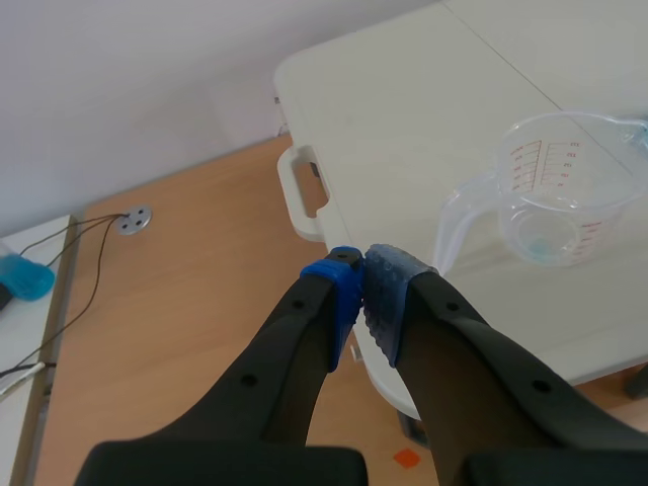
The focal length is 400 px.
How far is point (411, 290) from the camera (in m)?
0.088
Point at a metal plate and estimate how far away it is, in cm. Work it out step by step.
Location: (140, 215)
Edges: (121, 233), (148, 207)
Apparent span = √((148 − 121)² + (233 − 207)²) = 37 px
True span ≈ 7.1 cm
Distance = focal length × true span / apparent span = 400 × 7.1 / 37 = 76.8 cm
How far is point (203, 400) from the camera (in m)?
0.057
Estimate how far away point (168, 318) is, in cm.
61.6
